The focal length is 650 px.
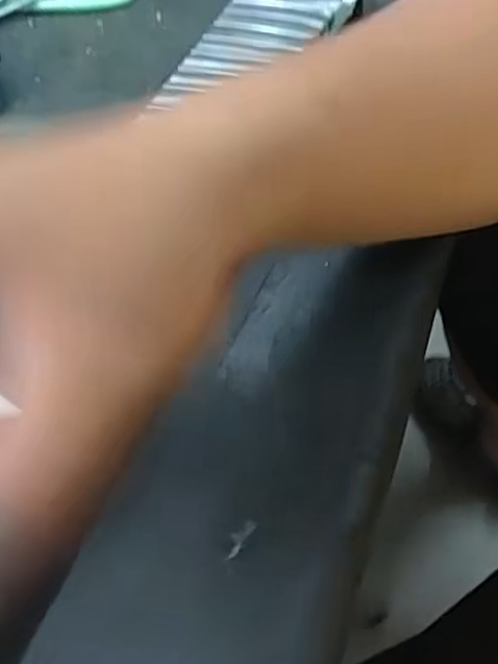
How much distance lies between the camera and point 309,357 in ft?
0.930

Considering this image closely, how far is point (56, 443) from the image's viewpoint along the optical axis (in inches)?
4.89

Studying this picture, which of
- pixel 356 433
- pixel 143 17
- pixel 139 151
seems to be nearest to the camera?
pixel 139 151

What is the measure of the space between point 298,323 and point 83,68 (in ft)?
0.784

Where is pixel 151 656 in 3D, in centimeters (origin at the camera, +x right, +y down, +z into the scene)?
(-3.2, 11.1, 22.0)

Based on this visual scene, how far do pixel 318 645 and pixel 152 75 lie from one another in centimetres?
33.2

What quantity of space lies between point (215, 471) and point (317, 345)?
0.073 meters

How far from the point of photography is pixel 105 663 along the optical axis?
0.722 feet

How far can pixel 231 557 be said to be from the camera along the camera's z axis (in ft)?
0.777

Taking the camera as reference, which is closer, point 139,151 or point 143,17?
point 139,151

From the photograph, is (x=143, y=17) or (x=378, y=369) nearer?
(x=378, y=369)

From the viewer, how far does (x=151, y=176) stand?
0.499 feet

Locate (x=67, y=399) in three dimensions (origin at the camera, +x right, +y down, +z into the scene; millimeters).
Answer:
(-34, 13, 126)

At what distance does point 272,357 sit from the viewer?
0.934 feet

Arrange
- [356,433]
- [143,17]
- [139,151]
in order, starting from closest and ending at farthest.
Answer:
[139,151]
[356,433]
[143,17]

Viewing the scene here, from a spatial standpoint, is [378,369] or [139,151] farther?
[378,369]

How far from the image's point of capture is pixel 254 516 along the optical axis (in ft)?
0.807

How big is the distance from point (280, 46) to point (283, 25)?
0.84 inches

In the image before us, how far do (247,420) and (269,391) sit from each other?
0.65 inches

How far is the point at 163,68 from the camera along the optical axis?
1.340ft

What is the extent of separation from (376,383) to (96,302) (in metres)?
0.170

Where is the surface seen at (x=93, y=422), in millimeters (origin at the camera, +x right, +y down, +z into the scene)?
(-29, 18, 127)

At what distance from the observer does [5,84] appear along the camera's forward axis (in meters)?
0.418
